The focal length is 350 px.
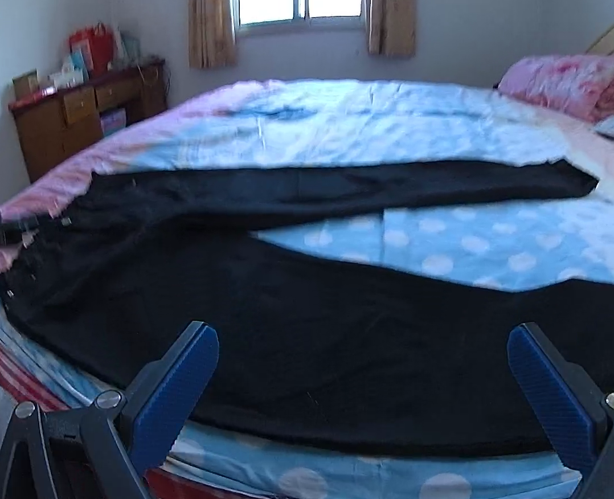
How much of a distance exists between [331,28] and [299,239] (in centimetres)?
224.3

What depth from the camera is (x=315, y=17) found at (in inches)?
81.63

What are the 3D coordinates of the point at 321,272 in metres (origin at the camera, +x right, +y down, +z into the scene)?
(0.014, 0.022, 0.333)

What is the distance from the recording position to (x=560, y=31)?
1428 millimetres

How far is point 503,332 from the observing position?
0.785 feet

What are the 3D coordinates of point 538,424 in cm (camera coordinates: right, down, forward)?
(14.2, 11.8, 16.8)

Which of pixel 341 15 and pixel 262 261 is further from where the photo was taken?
pixel 341 15

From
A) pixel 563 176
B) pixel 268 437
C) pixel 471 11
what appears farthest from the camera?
pixel 471 11

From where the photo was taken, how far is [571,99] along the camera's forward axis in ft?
2.82

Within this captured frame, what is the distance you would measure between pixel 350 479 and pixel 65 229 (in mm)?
494

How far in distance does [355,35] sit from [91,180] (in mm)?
2109

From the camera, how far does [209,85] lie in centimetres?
243.4

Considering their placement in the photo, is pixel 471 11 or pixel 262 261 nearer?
pixel 262 261

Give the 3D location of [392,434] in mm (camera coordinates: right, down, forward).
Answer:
(49, 118, 193)

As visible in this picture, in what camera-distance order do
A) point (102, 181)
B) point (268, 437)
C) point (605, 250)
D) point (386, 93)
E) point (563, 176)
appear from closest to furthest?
point (268, 437) → point (605, 250) → point (563, 176) → point (102, 181) → point (386, 93)

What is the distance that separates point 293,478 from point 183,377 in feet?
0.46

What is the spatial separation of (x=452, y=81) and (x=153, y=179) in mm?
2194

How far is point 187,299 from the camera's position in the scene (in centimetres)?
32.2

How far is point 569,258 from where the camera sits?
0.28 metres

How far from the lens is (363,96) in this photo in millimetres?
1115

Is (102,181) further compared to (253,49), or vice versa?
(253,49)

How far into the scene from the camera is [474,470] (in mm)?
166

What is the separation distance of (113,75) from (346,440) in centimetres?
248.8
